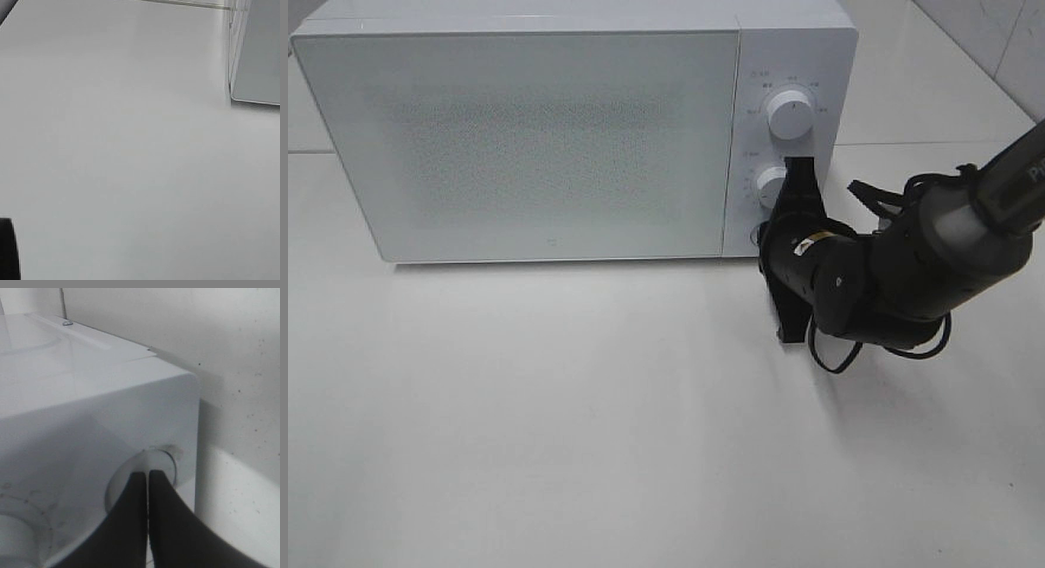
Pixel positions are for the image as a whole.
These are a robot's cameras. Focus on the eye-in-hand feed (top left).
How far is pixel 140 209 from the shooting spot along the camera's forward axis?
1.332 feet

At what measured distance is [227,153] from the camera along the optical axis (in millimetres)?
452

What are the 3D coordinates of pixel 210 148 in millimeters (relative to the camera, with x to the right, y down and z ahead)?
(62, 7, 457)

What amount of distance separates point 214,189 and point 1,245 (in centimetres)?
31.5

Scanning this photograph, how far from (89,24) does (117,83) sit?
0.110 m

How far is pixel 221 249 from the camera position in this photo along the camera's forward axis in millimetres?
377

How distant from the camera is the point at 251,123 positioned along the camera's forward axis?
474mm

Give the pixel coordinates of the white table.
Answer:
(129, 165)

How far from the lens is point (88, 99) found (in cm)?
50.7

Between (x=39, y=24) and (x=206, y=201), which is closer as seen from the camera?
(x=206, y=201)

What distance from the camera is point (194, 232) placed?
38.9cm

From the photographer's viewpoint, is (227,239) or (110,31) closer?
(227,239)

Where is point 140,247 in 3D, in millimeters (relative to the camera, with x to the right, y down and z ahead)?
(0, 78, 379)

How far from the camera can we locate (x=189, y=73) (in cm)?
53.9

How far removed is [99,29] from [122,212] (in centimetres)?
26.1

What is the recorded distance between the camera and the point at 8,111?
0.492 meters

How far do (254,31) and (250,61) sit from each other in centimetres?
3.0
